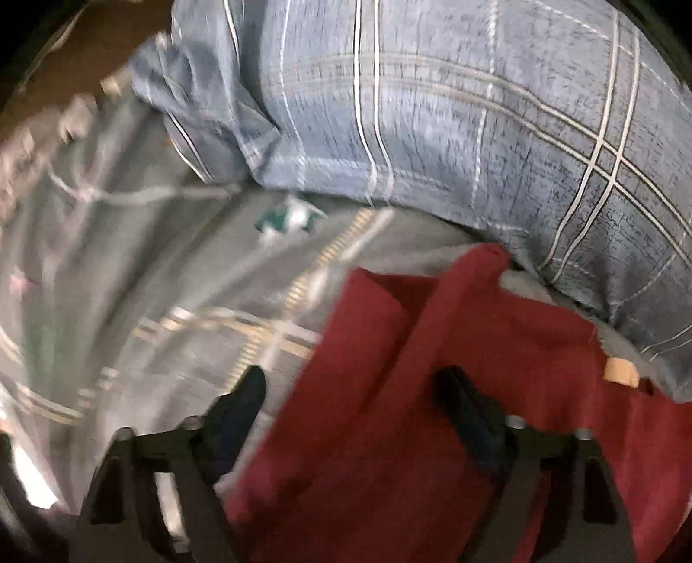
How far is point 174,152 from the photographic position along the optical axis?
18.0cm

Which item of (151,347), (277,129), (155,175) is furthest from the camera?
(277,129)

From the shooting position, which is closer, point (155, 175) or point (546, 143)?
point (546, 143)

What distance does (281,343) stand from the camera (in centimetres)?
14.1

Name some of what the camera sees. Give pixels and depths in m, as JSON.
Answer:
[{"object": "grey bedsheet", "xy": [152, 282], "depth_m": 0.175}, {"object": "blue plaid pillow", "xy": [476, 130], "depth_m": 0.117}]

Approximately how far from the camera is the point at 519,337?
0.397 ft

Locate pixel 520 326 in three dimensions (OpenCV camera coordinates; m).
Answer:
(0.096, 0.020, 0.124)

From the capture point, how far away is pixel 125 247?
16.0 centimetres

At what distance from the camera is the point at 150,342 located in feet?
0.467

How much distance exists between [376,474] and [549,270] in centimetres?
17.0

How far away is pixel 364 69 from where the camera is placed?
0.130 metres

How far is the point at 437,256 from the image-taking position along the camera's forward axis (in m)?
0.156

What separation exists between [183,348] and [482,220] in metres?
0.212

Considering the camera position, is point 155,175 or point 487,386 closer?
point 487,386

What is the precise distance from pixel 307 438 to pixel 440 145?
0.569 feet

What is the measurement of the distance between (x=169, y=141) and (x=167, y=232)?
9.3 centimetres

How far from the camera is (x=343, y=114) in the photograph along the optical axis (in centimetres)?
16.4

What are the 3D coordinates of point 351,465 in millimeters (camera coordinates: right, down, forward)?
(1, 73, 93)
